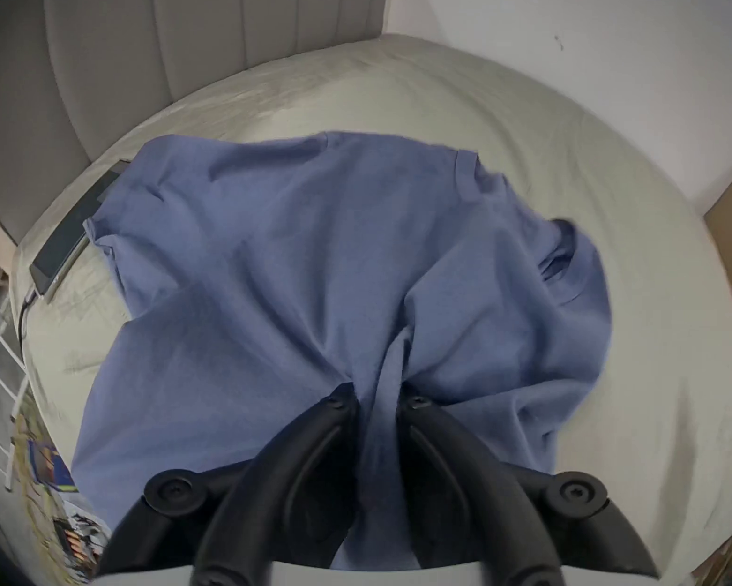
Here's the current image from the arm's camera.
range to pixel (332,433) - 7.6 centimetres
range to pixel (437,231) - 15.7 centimetres
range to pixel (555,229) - 16.2 centimetres
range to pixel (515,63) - 55.9 centimetres
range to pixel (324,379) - 11.9 centimetres
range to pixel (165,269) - 13.3 centimetres
